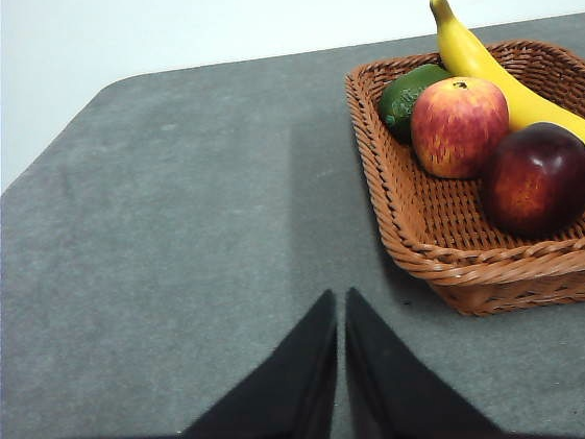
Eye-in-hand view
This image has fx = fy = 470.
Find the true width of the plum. 0.059 m.
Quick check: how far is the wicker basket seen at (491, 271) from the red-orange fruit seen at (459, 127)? 0.139 m.
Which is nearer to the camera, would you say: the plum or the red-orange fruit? The plum.
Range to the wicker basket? 0.205 m.
